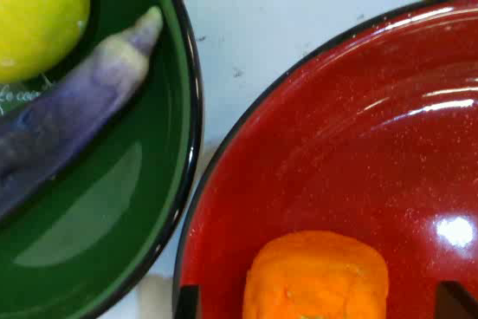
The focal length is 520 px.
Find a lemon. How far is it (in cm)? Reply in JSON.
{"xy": [11, 35], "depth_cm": 20.9}
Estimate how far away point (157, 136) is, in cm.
24.5
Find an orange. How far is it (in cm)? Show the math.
Location: (315, 303)
Opposite edges: (242, 306), (386, 306)
Apparent size = 386 - 242 = 144 px
Physical size ≈ 5.4 cm
Depth = focal length · physical size / apparent size = 520 · 5.4 / 144 = 19.5 cm
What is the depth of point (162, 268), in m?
0.262
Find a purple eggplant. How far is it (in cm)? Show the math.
Location: (36, 139)
Opposite edges: (26, 104), (69, 162)
Apparent size = √((69 - 26)² + (162 - 104)²) = 72 px
Physical size ≈ 3.1 cm
Depth = focal length · physical size / apparent size = 520 · 3.1 / 72 = 22.4 cm
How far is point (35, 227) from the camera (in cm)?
27.2
